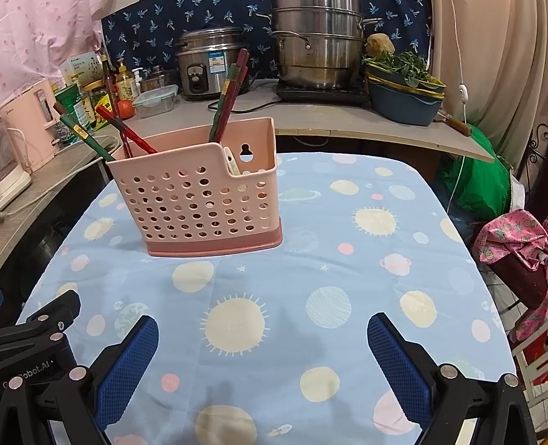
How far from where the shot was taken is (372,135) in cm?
54.8

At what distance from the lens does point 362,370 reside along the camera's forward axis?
198 millimetres

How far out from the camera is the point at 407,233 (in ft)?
1.083

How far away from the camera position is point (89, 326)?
23.9 cm

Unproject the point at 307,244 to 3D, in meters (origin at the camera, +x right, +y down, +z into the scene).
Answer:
(0.041, 0.027, 0.323)

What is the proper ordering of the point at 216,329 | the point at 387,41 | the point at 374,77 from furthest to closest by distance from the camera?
the point at 387,41, the point at 374,77, the point at 216,329

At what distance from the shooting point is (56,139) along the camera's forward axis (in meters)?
0.541

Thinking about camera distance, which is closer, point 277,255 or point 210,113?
point 277,255

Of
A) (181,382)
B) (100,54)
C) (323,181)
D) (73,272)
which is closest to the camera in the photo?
(181,382)

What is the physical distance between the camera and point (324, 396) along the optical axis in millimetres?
185

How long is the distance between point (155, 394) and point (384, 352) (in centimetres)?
21.5

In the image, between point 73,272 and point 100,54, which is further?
point 100,54

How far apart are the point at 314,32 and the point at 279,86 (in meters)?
0.218

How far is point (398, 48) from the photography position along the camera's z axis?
0.762m

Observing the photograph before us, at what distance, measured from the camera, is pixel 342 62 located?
2.064 ft

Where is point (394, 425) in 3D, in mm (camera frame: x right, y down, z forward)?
(107, 171, 153)

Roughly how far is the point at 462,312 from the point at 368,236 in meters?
0.161

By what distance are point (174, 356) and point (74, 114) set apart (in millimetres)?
832

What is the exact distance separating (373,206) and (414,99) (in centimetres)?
39.9

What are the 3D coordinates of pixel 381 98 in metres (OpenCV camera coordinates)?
(0.295, -0.348, 0.615)

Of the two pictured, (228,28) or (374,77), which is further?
(228,28)

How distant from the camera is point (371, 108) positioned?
71.6cm

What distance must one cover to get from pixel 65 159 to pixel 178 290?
0.554 metres
